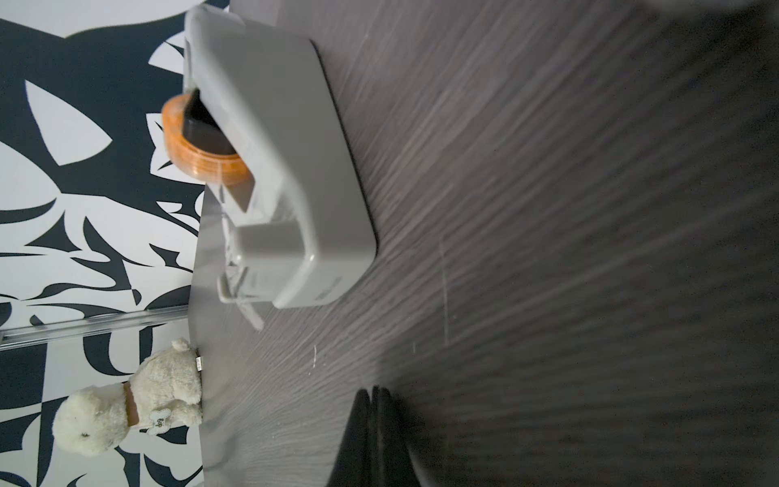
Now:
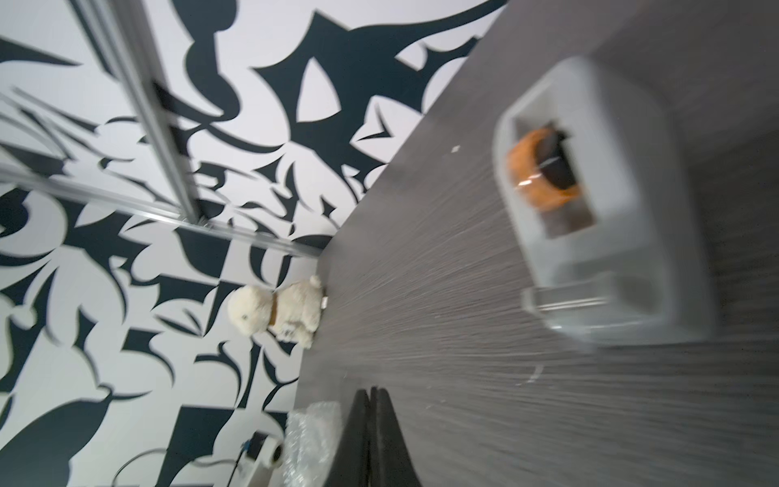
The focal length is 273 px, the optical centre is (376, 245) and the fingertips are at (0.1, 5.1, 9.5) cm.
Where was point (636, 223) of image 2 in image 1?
[272, 166]
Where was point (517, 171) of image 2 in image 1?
[177, 146]
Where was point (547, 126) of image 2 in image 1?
[193, 88]
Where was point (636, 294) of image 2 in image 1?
[281, 240]
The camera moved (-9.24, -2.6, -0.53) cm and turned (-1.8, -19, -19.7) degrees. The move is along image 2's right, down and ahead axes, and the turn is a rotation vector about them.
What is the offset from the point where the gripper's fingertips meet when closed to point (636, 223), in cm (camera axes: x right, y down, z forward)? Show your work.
In image 1: (272, 166)
Lens distortion: small
Corrected for the turn = (272, 166) rotated by (1.8, 19, 19.7) degrees = (397, 147)
Shift in x = 397 − 636 = -239 px
Pixels from centre = 397 − 376 = 21 px
Depth = (focal length × move right − pixels from centre × move ahead) ÷ shift = (273 × (-9.24) − 21 × (-0.53)) ÷ (-239) = (-2522.52 − (-11.13)) ÷ (-239) = -2511.39 ÷ (-239) = 10.5 cm
Right of the camera = (x − centre x) × depth ÷ focal length = (636 − 376) × 10.5 ÷ 273 = 10.0 cm
Down from the camera = (y − centre y) × depth ÷ focal length = (223 − 245) × 10.5 ÷ 273 = -0.8 cm
Offset = (right, down, depth) − fingertips = (10.0, -0.8, 10.5) − (0.1, 5.1, 9.5) = (9.9, -5.9, 1.0) cm
Between the fingers? no
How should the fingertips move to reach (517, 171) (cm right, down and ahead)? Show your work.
In image 1: (177, 146)
Lens distortion: small
Corrected for the turn = (177, 146) rotated by (1.8, 19, 19.7) degrees = (327, 111)
Shift in x = 327 − 517 = -190 px
Pixels from centre = 327 − 376 = -49 px
Depth = (focal length × move right − pixels from centre × move ahead) ÷ shift = (273 × (-9.24) − (-49) × (-0.53)) ÷ (-190) = (-2522.52 − 25.97) ÷ (-190) = -2548.49 ÷ (-190) = 13.4 cm
Right of the camera ≈ 6.9 cm
Down from the camera ≈ -3.4 cm
Offset = (right, down, depth) − fingertips = (6.9, -3.4, 13.4) − (0.1, 5.1, 9.5) = (6.8, -8.5, 3.9) cm
Between the fingers? no
